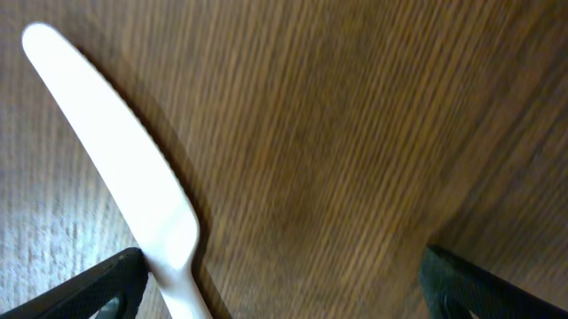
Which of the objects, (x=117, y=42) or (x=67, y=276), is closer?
(x=117, y=42)

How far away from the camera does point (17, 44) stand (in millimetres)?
81

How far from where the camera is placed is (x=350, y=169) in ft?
0.292

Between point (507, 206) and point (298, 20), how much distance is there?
8.7 centimetres

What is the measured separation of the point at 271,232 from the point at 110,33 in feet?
0.248

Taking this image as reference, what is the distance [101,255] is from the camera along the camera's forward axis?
99 mm

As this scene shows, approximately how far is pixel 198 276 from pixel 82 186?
4.8 cm

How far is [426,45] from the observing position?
0.080 meters

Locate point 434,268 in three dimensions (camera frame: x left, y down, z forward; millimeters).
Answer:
(-45, 33, 87)

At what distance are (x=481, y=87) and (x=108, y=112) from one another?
109mm

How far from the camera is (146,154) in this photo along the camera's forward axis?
3.43 inches

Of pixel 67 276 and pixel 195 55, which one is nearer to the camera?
pixel 195 55

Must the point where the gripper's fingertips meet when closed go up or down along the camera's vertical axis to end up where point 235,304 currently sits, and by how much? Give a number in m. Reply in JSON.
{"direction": "down", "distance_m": 0.018}

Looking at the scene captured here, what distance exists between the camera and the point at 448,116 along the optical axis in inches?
3.32

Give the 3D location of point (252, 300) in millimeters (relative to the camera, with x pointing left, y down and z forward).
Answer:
(12, 50, 102)

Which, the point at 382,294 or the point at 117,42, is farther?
the point at 382,294

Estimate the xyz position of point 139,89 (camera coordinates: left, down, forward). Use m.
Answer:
(0.043, -0.021, 0.084)

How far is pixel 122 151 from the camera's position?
3.42 inches

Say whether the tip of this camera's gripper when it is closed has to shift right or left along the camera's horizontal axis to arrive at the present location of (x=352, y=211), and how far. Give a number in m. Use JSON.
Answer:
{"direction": "right", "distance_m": 0.023}

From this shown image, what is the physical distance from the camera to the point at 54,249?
99mm

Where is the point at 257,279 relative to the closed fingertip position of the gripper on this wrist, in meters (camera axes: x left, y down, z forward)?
(0.009, 0.008, 0.004)

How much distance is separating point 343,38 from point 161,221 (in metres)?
0.078

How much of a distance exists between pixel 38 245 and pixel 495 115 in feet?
0.505

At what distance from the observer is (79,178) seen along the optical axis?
0.092 metres

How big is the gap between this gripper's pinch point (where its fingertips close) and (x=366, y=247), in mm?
28
